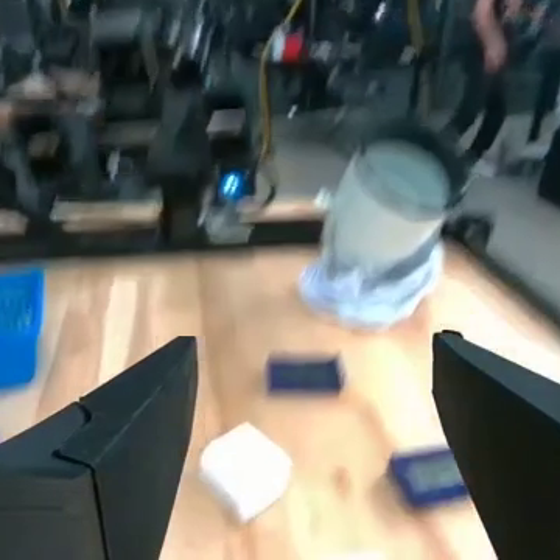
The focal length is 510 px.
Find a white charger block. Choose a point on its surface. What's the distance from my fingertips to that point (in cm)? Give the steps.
Where the fingertips would meet: pixel (326, 363), depth ≈ 10.9 cm
White charger block: pixel (246, 465), depth ≈ 31.9 cm
Forward = object depth - fingertip depth = 31.9 - 10.9 = 21.0 cm
Right of the fingertips ≈ -3.0 cm
Down from the fingertips ≈ 10.0 cm
Straight-line distance = √(forward² + right² + down²) = √(21.0² + (-3.0)² + 10.0²) = 23.5 cm
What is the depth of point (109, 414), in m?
0.07
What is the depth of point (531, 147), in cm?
398.3
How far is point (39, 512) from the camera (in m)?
0.05
